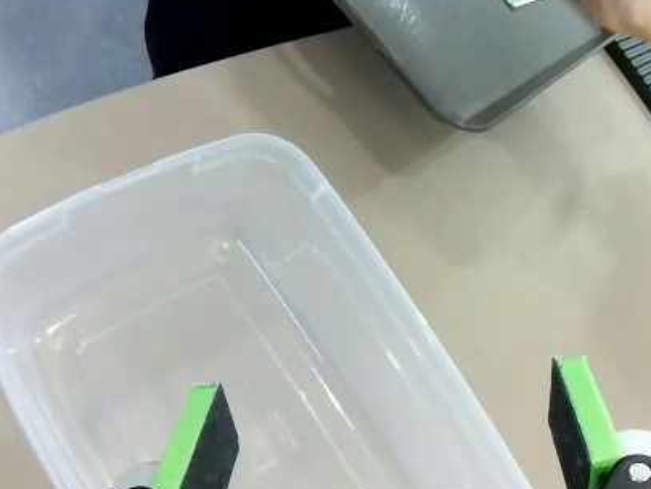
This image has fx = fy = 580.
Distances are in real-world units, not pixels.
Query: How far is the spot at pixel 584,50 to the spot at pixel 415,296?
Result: 353mm
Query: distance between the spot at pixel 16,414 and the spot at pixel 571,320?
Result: 475mm
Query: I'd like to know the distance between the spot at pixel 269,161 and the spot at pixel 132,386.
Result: 167mm
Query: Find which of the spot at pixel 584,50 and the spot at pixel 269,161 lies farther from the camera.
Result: The spot at pixel 584,50
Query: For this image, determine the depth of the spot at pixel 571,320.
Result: 523mm
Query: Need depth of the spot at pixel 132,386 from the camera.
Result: 352mm
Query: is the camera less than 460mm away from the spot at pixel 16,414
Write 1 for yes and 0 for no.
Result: 1
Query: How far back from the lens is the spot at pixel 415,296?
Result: 463mm
